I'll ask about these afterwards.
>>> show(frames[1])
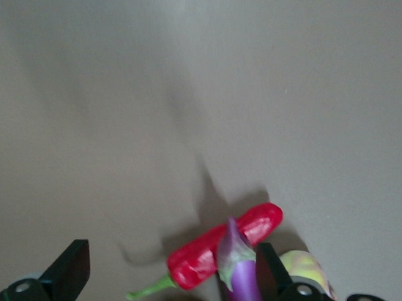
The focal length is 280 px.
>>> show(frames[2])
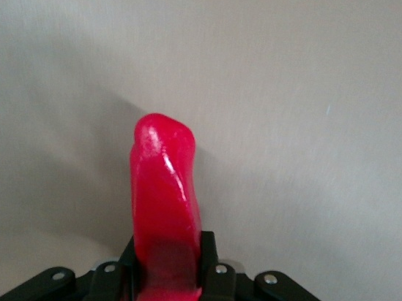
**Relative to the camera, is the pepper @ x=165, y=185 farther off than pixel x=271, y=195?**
No

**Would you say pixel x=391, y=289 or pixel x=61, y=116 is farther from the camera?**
Pixel x=391, y=289

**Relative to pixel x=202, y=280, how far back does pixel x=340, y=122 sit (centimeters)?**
4.2 centimeters

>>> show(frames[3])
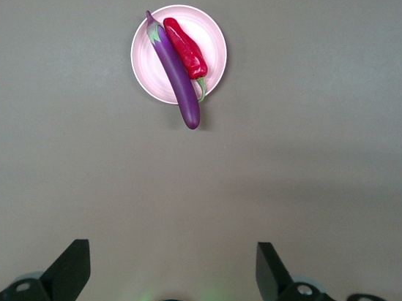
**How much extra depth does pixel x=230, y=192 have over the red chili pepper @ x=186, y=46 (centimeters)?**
10.0 centimeters

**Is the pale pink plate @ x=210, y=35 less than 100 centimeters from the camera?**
Yes

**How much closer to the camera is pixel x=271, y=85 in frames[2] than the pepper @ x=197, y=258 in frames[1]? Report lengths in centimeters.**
11.8 centimeters

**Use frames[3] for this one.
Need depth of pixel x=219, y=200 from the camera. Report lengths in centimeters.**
66.3 centimeters

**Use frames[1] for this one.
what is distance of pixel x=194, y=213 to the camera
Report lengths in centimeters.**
31.8 centimeters

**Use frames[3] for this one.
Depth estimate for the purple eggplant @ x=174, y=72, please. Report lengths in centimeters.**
55.4 centimeters

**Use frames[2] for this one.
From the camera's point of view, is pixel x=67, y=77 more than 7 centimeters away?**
Yes

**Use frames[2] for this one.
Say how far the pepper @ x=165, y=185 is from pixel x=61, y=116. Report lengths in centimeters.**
7.6 centimeters

